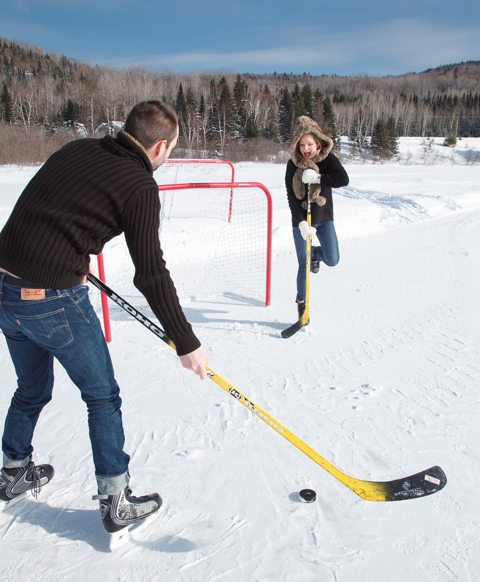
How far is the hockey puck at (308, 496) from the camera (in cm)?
209.4
